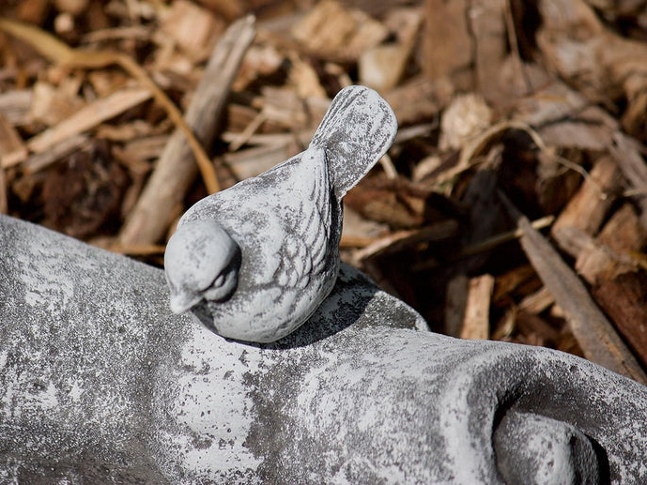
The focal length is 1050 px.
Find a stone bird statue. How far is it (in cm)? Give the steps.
Pixel: (277, 230)
Edges: (200, 322), (384, 102)
Span in pixels = √((384 - 200)² + (322 - 102)²) = 287 px
True span ≈ 7.0 cm
Depth = focal length · true span / span in pixels = 1050 · 7.0 / 287 = 25.6 cm
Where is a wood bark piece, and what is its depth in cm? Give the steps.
Pixel: (178, 148)
Edges: (133, 244), (250, 17)
Span in pixels = √((250 - 133)² + (244 - 17)²) = 255 px
True span ≈ 10.8 cm
Depth = focal length · true span / span in pixels = 1050 · 10.8 / 255 = 44.5 cm
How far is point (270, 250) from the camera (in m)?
0.253
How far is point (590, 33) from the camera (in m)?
0.475
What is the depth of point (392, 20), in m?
0.529
